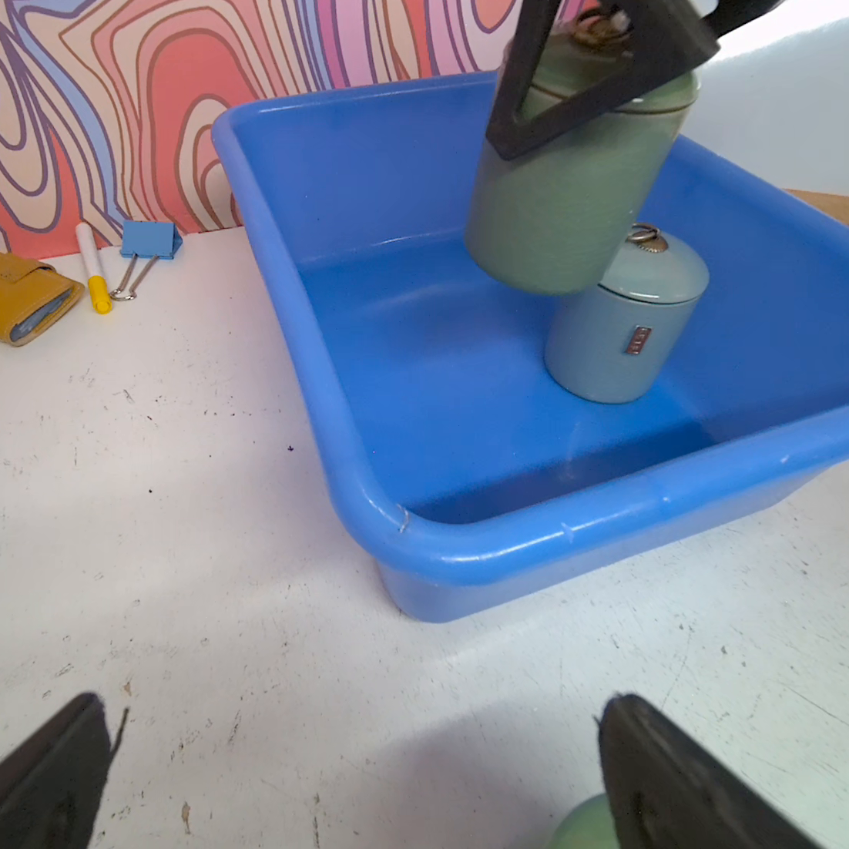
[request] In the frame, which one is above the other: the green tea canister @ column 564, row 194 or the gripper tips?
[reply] the green tea canister @ column 564, row 194
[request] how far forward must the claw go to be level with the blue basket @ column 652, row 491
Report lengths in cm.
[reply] approximately 8.2cm
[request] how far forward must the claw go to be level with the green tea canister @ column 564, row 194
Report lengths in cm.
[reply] approximately 19.0cm
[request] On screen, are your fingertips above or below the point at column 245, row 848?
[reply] above
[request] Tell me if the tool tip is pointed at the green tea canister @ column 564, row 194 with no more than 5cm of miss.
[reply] no
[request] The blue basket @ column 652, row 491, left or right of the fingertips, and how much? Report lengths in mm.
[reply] 99mm right
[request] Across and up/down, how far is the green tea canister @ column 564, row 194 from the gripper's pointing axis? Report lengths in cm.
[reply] 9.5cm right and 7.2cm up
